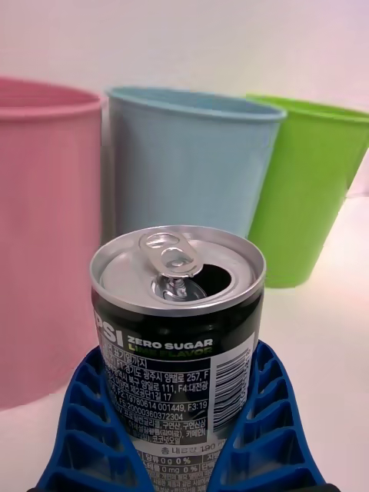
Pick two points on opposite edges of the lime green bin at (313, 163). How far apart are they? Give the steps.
Actual size: about 25.1 cm
Opposite edges: (308, 102), (308, 278)
Apparent size = 278 - 102 = 176 px
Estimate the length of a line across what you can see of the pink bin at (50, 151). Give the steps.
Actual size: about 25.6 cm
Opposite edges: (50, 84), (50, 392)
Apparent size = 392 - 84 = 308 px
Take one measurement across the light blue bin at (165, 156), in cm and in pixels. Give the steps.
Actual size: about 13.6 cm
Opposite edges: (114, 160), (268, 162)
Apparent size = sqrt((268 - 114)^2 + (162 - 160)^2) = 154 px
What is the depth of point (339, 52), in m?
0.469
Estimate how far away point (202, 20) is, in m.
0.333
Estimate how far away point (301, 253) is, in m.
0.388
